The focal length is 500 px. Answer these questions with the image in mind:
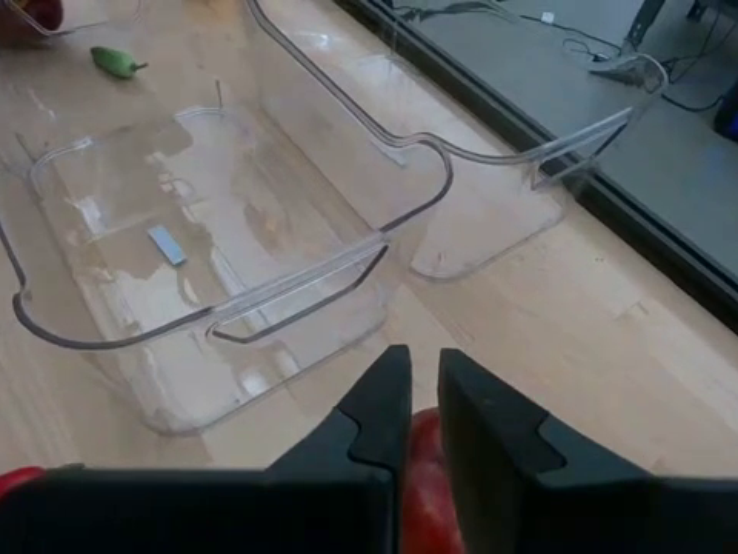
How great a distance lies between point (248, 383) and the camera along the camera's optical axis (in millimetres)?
258

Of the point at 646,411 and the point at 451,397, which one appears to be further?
the point at 646,411

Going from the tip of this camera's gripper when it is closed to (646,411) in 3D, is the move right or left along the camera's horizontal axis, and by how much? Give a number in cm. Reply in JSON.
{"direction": "right", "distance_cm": 14.2}

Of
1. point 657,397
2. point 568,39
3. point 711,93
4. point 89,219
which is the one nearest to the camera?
point 657,397

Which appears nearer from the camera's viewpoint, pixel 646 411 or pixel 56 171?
pixel 646 411

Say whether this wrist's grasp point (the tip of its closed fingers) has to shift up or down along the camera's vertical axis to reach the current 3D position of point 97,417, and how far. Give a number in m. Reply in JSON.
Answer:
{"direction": "down", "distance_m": 0.048}

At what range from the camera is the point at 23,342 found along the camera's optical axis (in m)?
0.26

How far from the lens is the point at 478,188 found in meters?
0.37

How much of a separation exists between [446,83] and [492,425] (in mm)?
415

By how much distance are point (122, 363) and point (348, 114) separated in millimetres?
178

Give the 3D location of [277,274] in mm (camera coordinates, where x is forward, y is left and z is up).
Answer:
(302, 55, 1)

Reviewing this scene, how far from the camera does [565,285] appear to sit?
32.1 centimetres

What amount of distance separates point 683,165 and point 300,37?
1907 millimetres

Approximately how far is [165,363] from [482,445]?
0.729ft

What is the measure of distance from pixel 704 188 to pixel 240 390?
2.06 m

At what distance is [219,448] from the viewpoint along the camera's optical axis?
23.7 cm

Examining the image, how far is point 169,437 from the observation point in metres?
0.24

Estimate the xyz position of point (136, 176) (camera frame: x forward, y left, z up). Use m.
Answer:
(0.338, 0.157, 0.068)

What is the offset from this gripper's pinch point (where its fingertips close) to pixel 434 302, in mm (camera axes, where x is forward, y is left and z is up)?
(193, -27, 4)

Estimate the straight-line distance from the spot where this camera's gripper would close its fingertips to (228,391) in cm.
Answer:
17.3

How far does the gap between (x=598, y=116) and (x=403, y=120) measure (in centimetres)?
193.4

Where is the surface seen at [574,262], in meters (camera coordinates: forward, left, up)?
(0.334, -0.139, 0.010)

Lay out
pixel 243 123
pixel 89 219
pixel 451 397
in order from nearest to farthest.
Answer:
1. pixel 451 397
2. pixel 89 219
3. pixel 243 123

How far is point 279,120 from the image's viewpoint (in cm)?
38.9

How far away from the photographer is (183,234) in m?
0.31

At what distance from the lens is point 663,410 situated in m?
0.28

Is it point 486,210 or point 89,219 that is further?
point 486,210
